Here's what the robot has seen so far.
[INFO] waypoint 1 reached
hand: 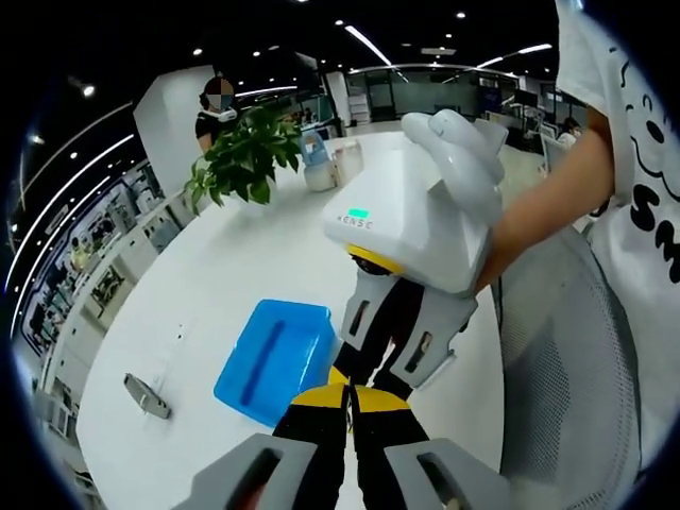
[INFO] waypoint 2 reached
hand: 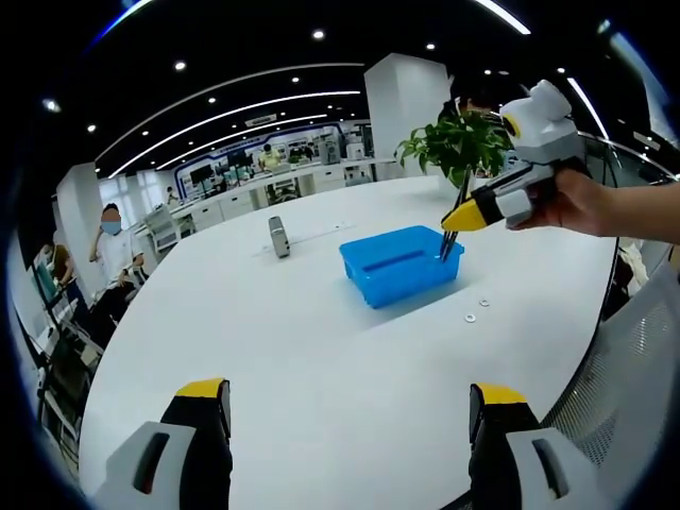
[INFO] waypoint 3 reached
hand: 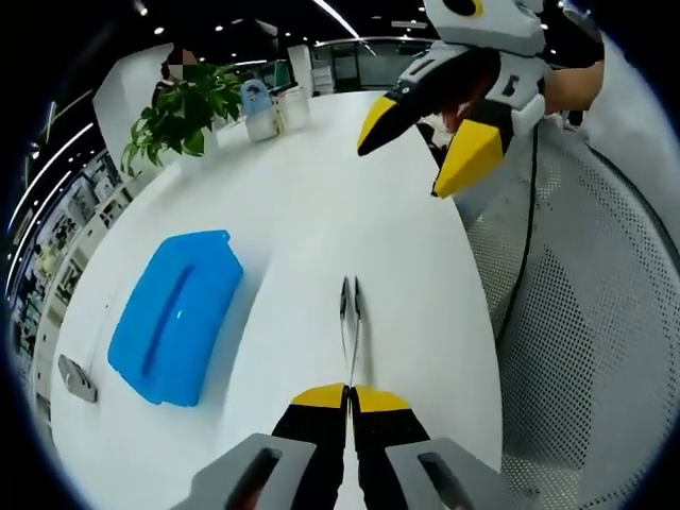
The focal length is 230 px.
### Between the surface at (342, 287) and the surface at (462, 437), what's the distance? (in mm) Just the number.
158

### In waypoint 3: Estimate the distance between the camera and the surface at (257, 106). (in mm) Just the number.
455

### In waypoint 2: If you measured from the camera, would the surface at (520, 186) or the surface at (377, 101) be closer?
surface at (520, 186)

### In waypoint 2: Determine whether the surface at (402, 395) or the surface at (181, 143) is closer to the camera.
surface at (402, 395)

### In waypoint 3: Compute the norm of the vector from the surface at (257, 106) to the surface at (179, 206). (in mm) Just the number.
352

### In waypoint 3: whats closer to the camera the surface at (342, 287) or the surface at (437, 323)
surface at (437, 323)

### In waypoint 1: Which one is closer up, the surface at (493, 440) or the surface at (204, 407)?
surface at (493, 440)

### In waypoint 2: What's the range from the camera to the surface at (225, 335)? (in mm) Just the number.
291

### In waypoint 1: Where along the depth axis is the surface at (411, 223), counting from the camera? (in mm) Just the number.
72

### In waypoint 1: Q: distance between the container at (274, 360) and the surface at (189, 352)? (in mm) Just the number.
209

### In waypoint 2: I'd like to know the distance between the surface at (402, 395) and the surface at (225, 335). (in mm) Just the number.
260

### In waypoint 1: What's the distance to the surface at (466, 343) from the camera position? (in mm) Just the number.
267

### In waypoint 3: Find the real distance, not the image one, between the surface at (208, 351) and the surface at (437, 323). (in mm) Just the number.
199

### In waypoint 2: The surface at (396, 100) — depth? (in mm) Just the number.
2328

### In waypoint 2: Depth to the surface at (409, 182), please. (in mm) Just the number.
1061

